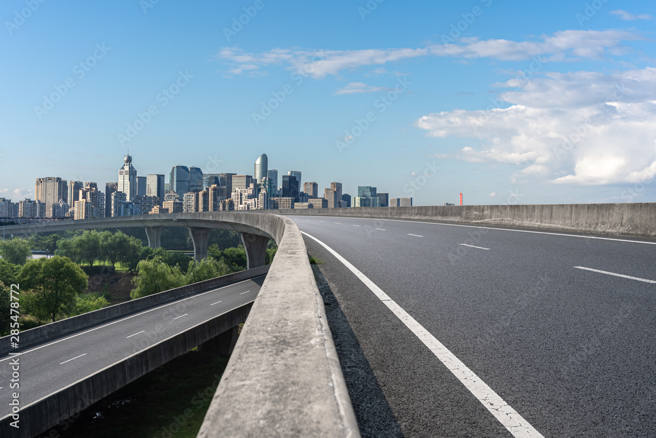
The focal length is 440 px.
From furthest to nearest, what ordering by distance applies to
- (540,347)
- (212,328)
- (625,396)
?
(212,328), (540,347), (625,396)

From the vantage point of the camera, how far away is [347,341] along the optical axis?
14.2 ft

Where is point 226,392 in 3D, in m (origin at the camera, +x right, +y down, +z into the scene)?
(-0.46, 0.78, 1.97)

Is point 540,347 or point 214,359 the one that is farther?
point 214,359

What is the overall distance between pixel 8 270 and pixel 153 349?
6173 centimetres

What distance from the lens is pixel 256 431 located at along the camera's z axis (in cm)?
166

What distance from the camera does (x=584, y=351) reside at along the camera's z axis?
3840 millimetres

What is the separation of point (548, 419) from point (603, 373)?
41.4 inches

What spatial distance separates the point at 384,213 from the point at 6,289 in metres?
47.6

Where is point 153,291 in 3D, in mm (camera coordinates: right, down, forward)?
(-24486, 10107, 61469)

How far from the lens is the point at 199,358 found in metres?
30.7

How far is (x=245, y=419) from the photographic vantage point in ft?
5.71

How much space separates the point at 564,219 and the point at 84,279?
62.2 metres

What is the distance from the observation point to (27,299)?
5303 centimetres

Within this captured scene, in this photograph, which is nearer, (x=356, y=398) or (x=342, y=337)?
(x=356, y=398)

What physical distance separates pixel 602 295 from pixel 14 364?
90.7 feet

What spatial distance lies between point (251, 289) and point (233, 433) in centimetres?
4348

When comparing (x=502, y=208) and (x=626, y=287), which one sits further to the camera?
(x=502, y=208)

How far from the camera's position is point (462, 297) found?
621cm

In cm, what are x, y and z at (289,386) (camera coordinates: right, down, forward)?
(-18, 79, 208)

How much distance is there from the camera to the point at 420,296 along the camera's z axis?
251 inches

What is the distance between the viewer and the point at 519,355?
3.79 metres

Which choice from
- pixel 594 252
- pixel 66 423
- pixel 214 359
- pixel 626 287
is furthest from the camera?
pixel 214 359
